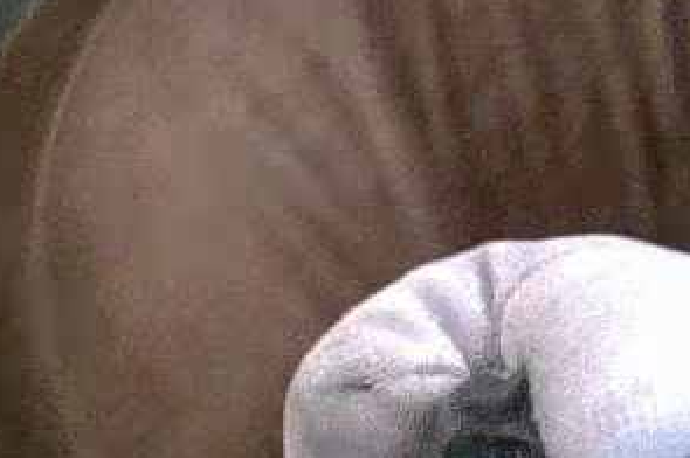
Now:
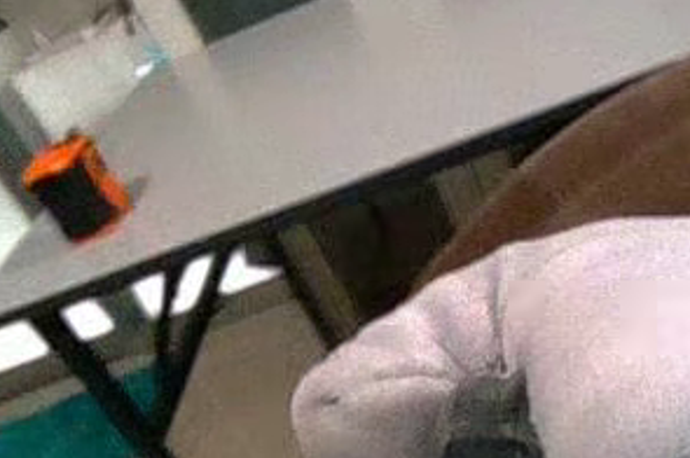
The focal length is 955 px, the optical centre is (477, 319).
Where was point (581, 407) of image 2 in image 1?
moved
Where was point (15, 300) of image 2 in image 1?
out of view
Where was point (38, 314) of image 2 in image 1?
out of view
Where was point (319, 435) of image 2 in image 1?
moved
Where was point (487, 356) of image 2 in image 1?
moved
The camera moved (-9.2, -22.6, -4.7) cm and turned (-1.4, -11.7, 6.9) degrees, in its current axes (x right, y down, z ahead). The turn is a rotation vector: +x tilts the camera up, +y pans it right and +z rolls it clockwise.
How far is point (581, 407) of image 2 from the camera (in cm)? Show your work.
Same point in image 1: it moved, so can't triangulate
Depth by eye ~ 7.5 cm
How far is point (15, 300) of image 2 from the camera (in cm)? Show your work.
Same point in image 1: out of view, so can't triangulate
Depth by eye ~ 87.3 cm
